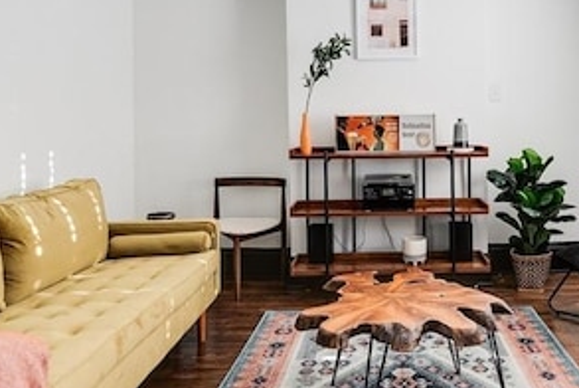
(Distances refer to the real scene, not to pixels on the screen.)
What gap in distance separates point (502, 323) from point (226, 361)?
149cm

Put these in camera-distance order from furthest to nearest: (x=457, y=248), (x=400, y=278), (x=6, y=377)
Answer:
1. (x=457, y=248)
2. (x=400, y=278)
3. (x=6, y=377)

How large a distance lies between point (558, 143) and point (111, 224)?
3106mm

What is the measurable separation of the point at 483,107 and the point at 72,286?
9.05ft

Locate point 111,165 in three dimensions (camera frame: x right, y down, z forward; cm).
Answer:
(-118, -22, 446)

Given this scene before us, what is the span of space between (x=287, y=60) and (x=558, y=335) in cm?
245

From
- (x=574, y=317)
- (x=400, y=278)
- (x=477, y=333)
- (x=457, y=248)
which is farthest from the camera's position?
(x=457, y=248)

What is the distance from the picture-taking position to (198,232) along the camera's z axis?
340 centimetres

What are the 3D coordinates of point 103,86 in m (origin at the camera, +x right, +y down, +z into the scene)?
(-1.21, -0.74, 4.30)

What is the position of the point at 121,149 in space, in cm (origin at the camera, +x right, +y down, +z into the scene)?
(-116, -34, 461)

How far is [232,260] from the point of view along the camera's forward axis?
4.78 meters

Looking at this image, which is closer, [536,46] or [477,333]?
[477,333]

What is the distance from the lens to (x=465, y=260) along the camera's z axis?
13.5ft

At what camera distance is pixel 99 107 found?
4.25 metres

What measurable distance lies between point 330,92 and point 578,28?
6.36 feet

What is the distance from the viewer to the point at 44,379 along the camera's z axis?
1.74 meters

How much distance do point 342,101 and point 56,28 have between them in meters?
1.80

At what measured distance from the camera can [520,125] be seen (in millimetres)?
4395

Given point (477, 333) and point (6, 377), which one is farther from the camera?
point (477, 333)

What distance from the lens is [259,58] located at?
4.60 meters

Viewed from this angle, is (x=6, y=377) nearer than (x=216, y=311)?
Yes

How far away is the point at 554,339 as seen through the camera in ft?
10.2

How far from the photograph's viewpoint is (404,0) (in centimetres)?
406
